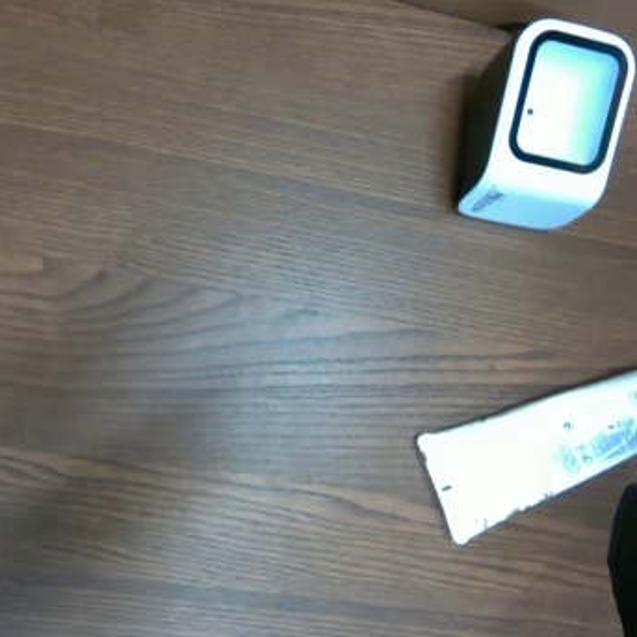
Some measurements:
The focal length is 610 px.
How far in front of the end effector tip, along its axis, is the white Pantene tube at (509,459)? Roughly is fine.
27 centimeters

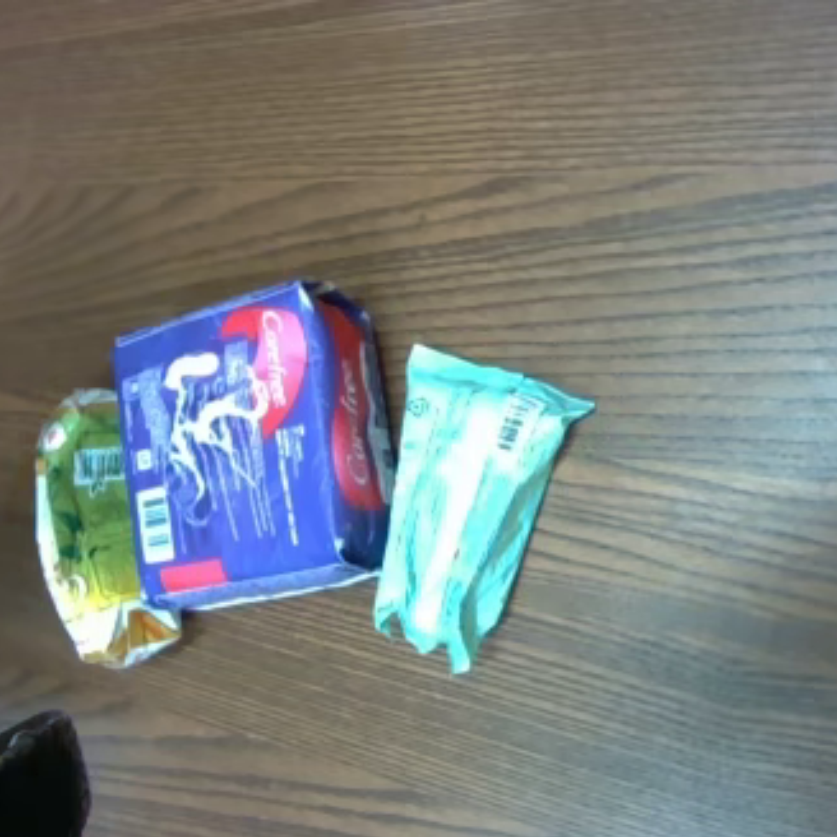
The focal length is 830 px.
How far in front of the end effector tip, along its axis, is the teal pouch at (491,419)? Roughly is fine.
25 centimeters

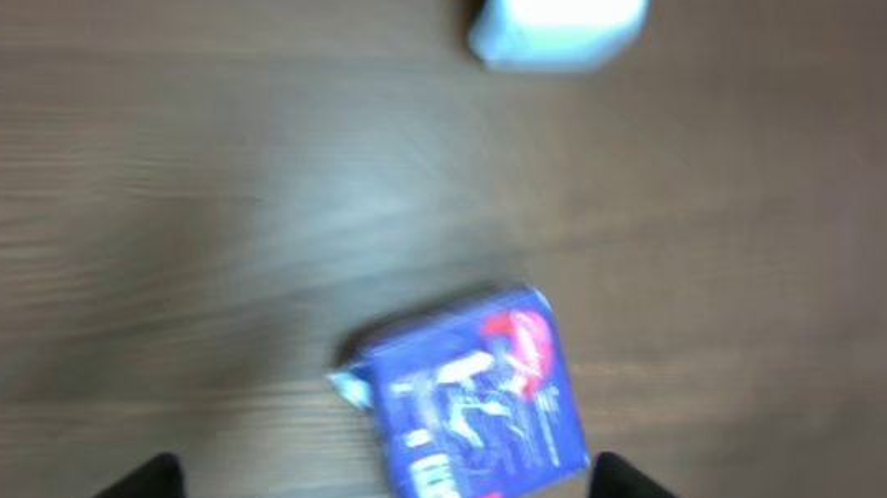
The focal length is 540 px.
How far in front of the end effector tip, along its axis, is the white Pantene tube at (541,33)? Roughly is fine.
29 centimeters

